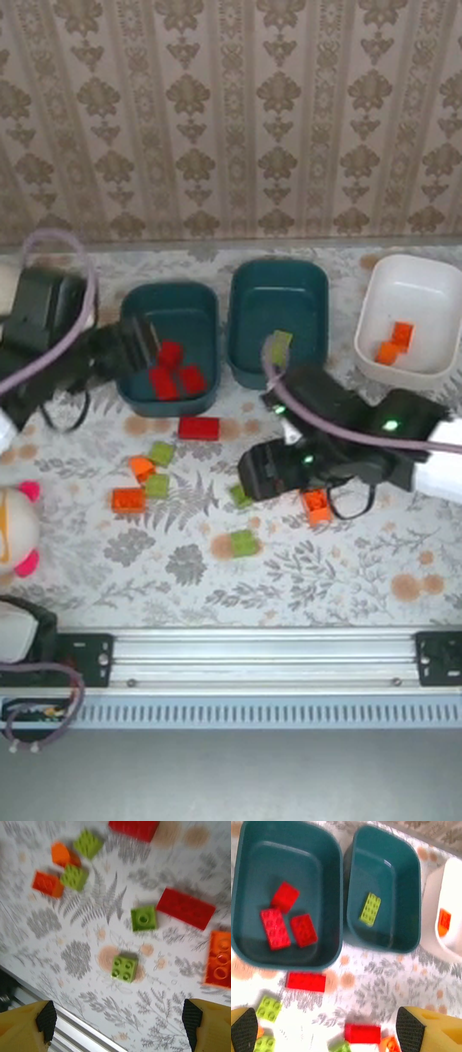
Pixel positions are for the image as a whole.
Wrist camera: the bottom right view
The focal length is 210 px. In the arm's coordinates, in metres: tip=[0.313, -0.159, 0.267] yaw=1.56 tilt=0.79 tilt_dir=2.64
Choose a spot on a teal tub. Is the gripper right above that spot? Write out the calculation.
Teal tub: pixel (257, 861)
Going straight down, the gripper lands at: (256, 998)
Error right in the image ≈ -0.011 m
Error up in the image ≈ 0.228 m
Image right, in the arm's axes = (cos(yaw), sin(yaw)) = (cos(1.56), sin(1.56)) = (0.011, 1.000)
Image up, in the arm's axes = (-sin(yaw), cos(yaw)) = (-1.000, 0.011)
Move = error right * image right + error up * image up = -0.011 * (0.011, 1.000) + 0.228 * (-1.000, 0.011) = (-0.228, -0.008) m
Target = tip + move = (0.313, -0.159) + (-0.228, -0.008) = (0.085, -0.167) m
Length of the move = sqrt((-0.228)^2 + (-0.008)^2) = 0.228 m
Lined up (within 0.02 m)? 0.228 >= 0.02, so no
